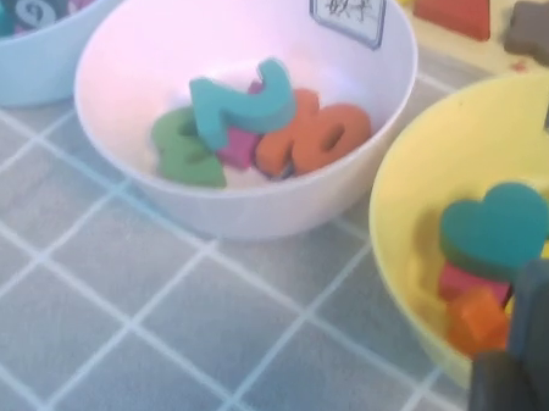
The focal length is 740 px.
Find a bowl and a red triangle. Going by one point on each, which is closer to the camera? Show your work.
Bowl: at (499, 132), depth ≈ 26.1 cm
Red triangle: at (459, 5), depth ≈ 32.1 cm
Comparison: 26.1 < 32.1
Closer: bowl
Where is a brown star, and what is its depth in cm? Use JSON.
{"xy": [545, 32], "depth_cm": 30.9}
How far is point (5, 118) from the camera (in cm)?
31.9
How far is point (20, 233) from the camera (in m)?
0.285
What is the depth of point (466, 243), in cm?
23.8
